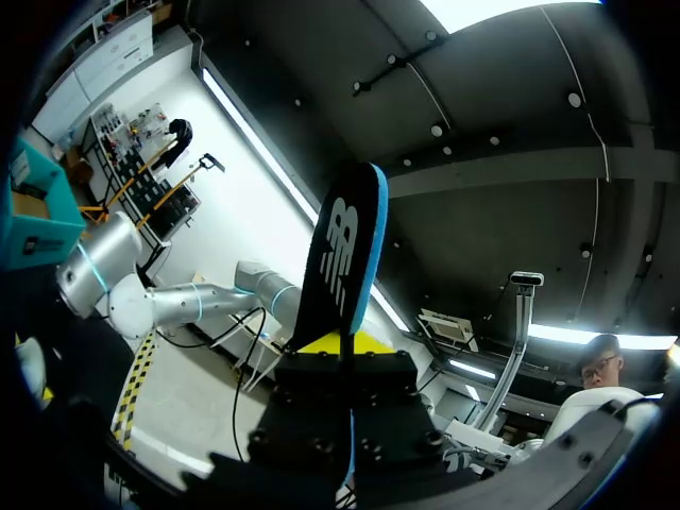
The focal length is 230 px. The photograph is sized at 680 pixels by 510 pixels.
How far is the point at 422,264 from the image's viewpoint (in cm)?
374.3

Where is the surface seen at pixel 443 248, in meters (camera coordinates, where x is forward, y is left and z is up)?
(3.117, -1.420, -0.006)

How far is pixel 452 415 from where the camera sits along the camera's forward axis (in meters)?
4.959

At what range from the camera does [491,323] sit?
3.310m

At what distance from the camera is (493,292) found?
9.448ft

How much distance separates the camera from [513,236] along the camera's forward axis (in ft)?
6.840

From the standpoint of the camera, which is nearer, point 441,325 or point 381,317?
point 441,325

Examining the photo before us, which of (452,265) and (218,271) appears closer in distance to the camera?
(218,271)

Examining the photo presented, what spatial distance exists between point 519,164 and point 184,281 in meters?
3.822

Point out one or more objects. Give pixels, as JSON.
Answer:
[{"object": "insole", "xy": [343, 256]}]

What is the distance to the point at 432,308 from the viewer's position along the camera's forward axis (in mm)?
4195

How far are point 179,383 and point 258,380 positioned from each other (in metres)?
1.435

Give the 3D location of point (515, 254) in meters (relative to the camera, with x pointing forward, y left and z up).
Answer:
(2.205, -2.080, -0.085)

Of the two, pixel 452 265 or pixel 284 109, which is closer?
pixel 284 109

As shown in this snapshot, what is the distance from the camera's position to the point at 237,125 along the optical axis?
2713 mm

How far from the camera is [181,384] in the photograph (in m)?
1.304

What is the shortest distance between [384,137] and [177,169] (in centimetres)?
275.4

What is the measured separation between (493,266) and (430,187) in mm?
1518
